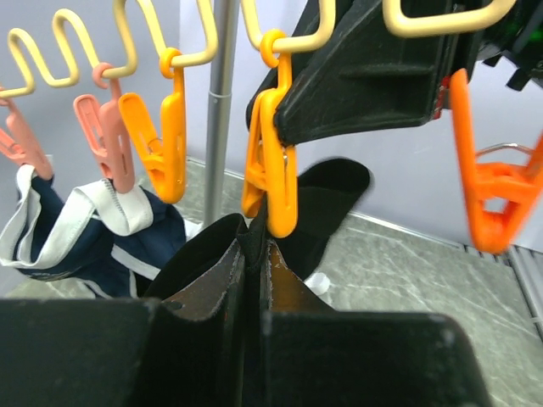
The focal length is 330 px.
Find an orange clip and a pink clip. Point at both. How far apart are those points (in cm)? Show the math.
Orange clip: pixel (270, 165), depth ≈ 12.6 cm
Pink clip: pixel (100, 122), depth ≈ 17.4 cm
Offset across the image ≈ 9.4 cm
Depth offset = 17.4 − 12.6 = 4.8 cm
Straight-line distance = √(offset across the image² + depth offset²) = √(9.4² + 4.8²) = 10.6 cm
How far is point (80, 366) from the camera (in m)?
0.03
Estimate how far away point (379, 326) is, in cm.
3.3
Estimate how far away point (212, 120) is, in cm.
34.6
